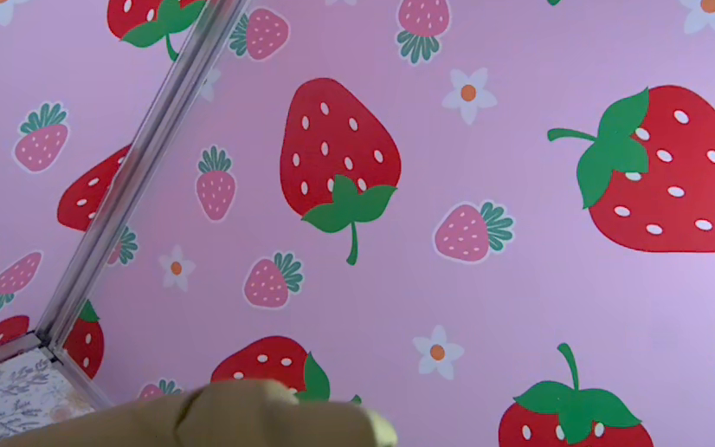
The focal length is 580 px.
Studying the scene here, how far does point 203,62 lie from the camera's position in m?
0.75

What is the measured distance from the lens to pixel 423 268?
27.52 inches

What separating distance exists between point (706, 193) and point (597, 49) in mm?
175

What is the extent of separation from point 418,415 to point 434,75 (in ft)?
1.25

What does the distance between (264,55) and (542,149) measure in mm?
358

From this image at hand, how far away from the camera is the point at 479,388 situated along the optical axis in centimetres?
70.2

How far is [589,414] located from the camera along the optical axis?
0.66 metres

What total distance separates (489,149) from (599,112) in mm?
122

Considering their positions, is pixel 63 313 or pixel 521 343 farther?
pixel 63 313

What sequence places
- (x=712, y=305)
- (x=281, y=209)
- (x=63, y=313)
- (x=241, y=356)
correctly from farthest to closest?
(x=63, y=313), (x=241, y=356), (x=281, y=209), (x=712, y=305)

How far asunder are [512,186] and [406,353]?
230 mm

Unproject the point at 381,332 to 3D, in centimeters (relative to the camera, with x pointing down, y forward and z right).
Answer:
(12.1, 73.3, 3.1)

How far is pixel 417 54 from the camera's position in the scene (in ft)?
2.15

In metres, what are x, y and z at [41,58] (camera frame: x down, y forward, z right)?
(-0.160, 0.591, -0.321)

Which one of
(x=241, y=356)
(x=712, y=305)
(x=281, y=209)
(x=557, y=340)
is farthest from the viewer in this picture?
(x=241, y=356)

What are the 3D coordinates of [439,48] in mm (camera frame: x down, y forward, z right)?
(-188, 644, 94)

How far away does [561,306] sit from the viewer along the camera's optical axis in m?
0.65

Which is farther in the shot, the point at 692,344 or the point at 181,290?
the point at 181,290

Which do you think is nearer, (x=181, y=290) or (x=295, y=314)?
(x=295, y=314)

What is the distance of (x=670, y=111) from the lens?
57.4cm

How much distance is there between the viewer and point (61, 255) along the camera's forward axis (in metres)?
0.84

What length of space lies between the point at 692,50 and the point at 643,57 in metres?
0.04

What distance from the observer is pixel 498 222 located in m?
0.66
